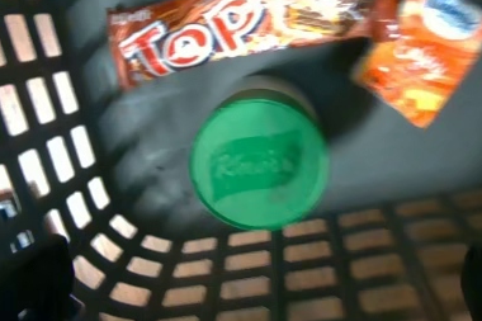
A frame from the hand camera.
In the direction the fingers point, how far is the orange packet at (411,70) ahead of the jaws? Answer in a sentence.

Ignoring sideways offset, the orange packet at (411,70) is ahead of the fingertips along the tool axis by 15.1 centimetres.

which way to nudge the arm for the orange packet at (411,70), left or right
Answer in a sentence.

To line up with the orange packet at (411,70), the gripper must shift right.

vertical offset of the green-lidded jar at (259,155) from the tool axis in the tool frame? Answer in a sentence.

The up/down offset of the green-lidded jar at (259,155) from the tool axis, in the gripper frame, is 2.9 centimetres down.

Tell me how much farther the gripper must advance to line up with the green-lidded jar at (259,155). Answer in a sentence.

Along where the gripper points, the separation between its tips and the green-lidded jar at (259,155) is 9.2 centimetres.

